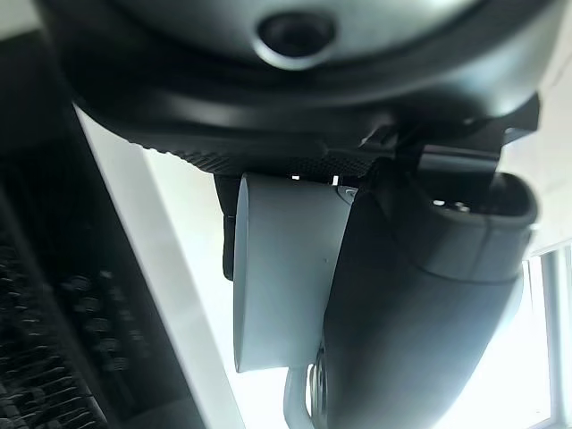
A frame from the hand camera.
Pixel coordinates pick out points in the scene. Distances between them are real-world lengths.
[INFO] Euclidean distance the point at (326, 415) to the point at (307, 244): 57 millimeters
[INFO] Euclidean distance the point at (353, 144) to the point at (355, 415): 76 millimeters
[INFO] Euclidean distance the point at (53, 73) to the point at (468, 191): 332 millimeters
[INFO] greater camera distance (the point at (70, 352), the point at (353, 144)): the point at (70, 352)
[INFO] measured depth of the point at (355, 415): 80 millimeters
